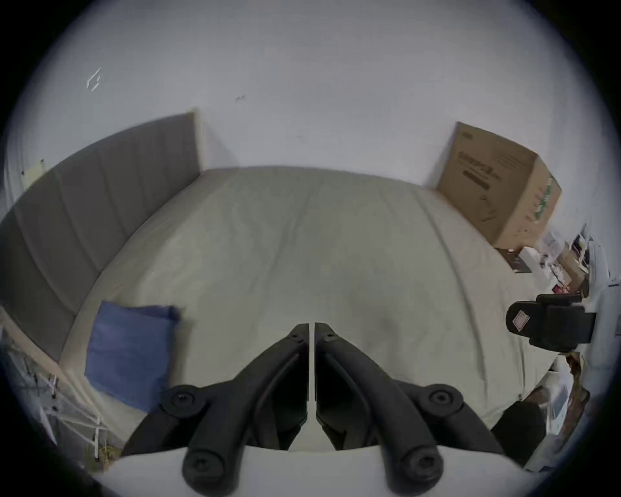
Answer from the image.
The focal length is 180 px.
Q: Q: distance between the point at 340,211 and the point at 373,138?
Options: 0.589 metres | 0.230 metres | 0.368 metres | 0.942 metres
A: 0.589 metres
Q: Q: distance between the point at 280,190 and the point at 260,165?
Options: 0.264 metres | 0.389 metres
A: 0.389 metres
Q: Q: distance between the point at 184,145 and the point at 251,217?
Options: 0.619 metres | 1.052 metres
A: 0.619 metres
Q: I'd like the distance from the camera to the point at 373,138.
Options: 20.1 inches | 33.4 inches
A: 33.4 inches
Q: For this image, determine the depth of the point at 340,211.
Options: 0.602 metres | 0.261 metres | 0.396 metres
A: 0.602 metres
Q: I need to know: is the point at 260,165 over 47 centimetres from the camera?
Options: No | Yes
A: Yes
